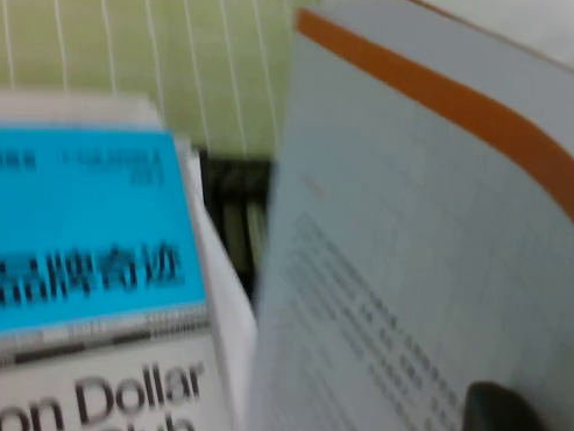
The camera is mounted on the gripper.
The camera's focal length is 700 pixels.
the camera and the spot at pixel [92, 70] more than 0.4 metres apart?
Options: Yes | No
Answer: Yes
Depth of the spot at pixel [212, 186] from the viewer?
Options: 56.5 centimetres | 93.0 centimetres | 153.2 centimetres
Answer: 56.5 centimetres
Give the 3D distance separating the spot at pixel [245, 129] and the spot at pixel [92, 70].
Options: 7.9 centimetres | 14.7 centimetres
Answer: 14.7 centimetres
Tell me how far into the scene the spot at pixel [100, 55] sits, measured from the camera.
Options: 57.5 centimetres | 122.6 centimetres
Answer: 57.5 centimetres
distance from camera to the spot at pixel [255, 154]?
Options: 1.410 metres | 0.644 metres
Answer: 0.644 metres
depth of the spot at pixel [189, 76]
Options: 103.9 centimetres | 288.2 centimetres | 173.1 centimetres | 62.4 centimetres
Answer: 62.4 centimetres
